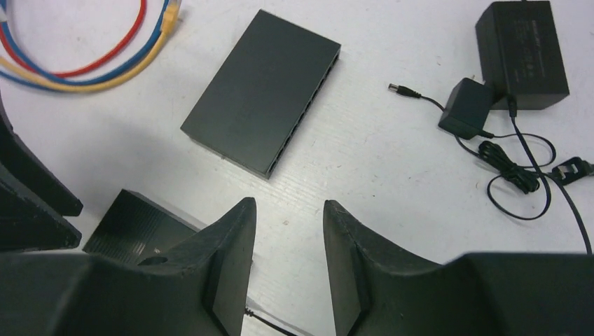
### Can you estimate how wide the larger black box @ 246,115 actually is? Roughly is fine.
10 cm

